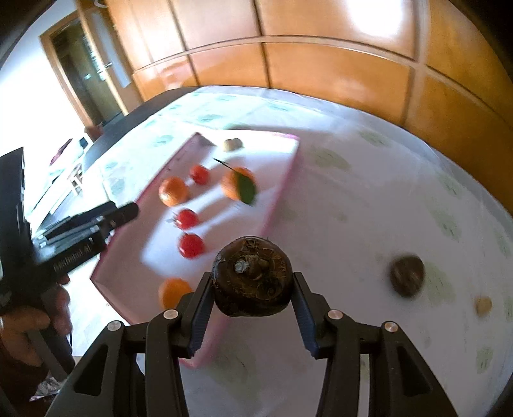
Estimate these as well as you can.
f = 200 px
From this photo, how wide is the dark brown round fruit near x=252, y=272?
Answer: 4.5 cm
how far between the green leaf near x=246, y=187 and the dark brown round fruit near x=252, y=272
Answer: 13.5 cm
